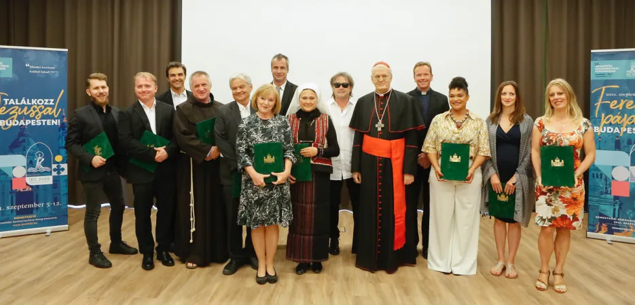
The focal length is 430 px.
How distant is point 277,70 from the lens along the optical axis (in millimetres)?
4000

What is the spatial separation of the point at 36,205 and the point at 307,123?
3207mm

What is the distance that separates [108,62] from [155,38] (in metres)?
0.75

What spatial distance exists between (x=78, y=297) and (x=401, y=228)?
2338 millimetres

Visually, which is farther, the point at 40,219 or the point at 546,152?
the point at 40,219

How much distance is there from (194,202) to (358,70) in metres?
2.86

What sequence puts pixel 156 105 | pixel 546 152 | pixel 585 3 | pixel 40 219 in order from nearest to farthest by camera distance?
1. pixel 546 152
2. pixel 156 105
3. pixel 40 219
4. pixel 585 3

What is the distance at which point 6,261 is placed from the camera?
358 cm

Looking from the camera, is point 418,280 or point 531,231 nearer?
point 418,280

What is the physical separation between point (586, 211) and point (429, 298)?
373 cm

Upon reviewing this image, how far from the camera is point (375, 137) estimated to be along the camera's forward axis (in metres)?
3.36

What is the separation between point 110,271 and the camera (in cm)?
336

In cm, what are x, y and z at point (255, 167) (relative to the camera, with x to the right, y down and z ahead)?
(-43, 11, 295)

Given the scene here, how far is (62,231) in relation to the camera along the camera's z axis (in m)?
4.54

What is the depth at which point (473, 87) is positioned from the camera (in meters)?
5.31

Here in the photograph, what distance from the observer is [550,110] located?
9.89ft

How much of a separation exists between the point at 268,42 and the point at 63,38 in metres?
2.79

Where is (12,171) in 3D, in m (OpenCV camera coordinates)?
(-3.11, 0.20, 4.36)

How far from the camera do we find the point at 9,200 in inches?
171

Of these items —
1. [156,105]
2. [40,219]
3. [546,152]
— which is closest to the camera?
[546,152]

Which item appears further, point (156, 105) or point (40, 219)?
point (40, 219)

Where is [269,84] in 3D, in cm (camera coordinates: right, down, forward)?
(-35, -49, 307)

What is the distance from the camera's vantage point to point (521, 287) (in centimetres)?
307
